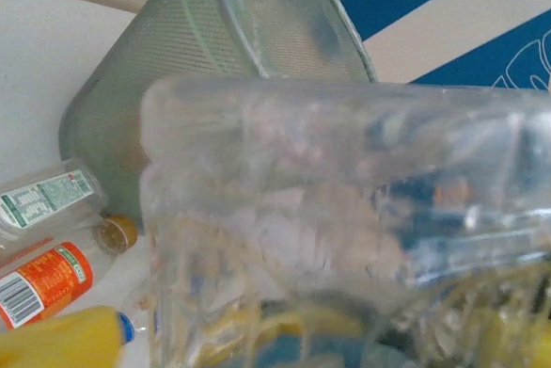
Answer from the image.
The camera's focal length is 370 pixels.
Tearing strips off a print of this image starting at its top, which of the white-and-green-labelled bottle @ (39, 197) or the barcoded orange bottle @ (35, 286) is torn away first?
the white-and-green-labelled bottle
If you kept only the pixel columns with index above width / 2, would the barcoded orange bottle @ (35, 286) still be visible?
no
